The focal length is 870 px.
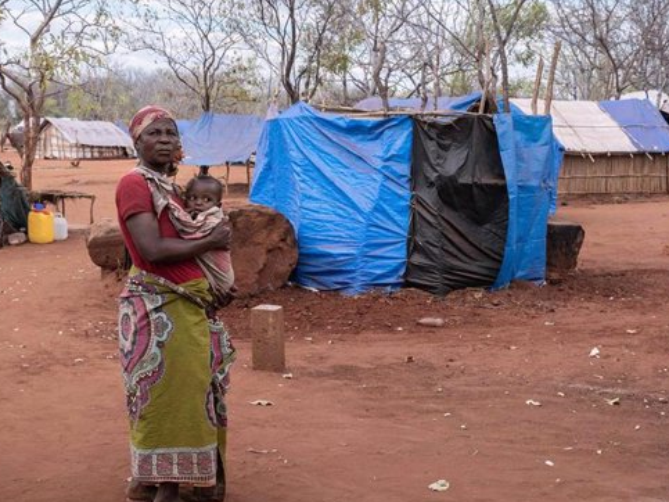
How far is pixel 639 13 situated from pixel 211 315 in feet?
97.2

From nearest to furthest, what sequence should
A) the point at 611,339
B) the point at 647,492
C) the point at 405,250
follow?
the point at 647,492 → the point at 611,339 → the point at 405,250

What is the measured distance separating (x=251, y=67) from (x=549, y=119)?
18.1 metres

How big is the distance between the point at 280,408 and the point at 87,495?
1.61 m

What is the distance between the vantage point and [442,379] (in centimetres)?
561

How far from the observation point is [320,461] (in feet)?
12.9

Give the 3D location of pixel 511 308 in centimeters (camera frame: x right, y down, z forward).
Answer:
(160, 52, 790)

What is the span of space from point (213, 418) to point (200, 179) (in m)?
0.90

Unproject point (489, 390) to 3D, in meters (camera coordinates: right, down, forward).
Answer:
(0.94, 0.85, 5.32)

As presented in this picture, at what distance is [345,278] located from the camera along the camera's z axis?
8.36 metres

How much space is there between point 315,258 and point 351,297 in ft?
1.90

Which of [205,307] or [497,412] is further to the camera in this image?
[497,412]

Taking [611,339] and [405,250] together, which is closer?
[611,339]

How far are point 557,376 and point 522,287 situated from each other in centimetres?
306

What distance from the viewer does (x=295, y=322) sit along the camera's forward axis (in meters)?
7.47

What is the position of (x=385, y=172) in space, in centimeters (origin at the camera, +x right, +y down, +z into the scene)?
(49, -74, 828)

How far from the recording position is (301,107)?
364 inches

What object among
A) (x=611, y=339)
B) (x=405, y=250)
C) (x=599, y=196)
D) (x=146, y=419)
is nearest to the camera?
(x=146, y=419)

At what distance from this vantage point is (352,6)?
70.5 feet

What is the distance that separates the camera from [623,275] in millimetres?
9436

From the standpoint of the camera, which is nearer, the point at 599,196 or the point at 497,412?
the point at 497,412

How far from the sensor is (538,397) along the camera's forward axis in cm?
515

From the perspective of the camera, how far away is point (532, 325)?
7282mm
